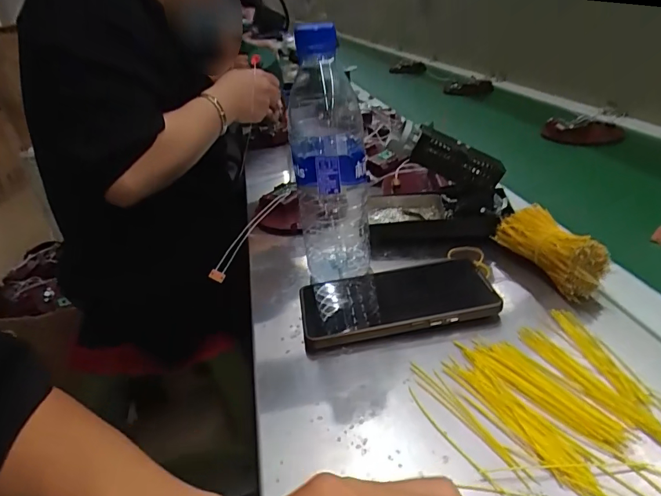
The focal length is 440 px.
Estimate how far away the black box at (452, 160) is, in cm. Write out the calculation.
Opposite edges: (416, 142), (499, 181)
Actual size ~ 9.3 cm
Size in pixels = sqrt((499 - 416)**2 + (181 - 142)**2) = 92 px
Depth = focal length * actual size / size in pixels = 440 * 9.3 / 92 = 44.5 cm
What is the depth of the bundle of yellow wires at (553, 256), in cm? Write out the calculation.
Opposite edges: (506, 217), (596, 290)
Actual size ~ 10.5 cm
Size in pixels = sqrt((596 - 506)**2 + (290 - 217)**2) = 116 px
Depth = focal length * actual size / size in pixels = 440 * 10.5 / 116 = 39.8 cm
